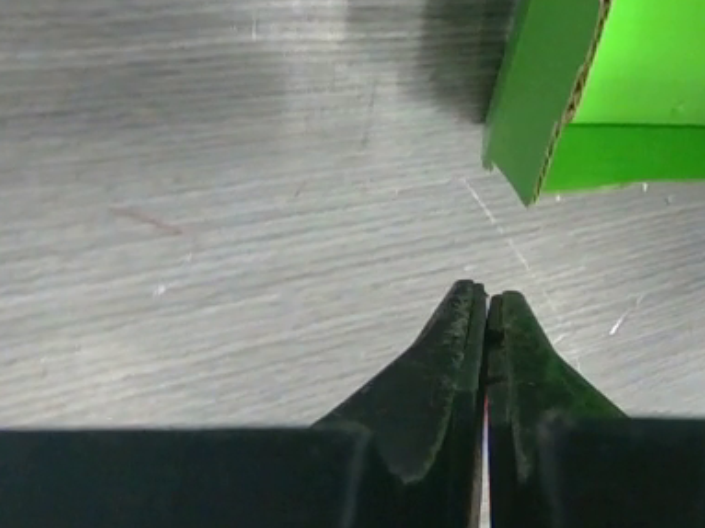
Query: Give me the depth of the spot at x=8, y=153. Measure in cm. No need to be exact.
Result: approximately 15 centimeters
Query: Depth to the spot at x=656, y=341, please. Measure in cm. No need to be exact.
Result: approximately 29 centimeters
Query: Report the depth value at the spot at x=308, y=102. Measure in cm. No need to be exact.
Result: approximately 17 centimeters
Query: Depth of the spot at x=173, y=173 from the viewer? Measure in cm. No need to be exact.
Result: approximately 17 centimeters
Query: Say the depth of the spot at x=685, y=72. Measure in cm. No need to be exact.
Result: approximately 22 centimeters
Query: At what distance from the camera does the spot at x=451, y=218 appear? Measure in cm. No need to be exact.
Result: approximately 21 centimeters
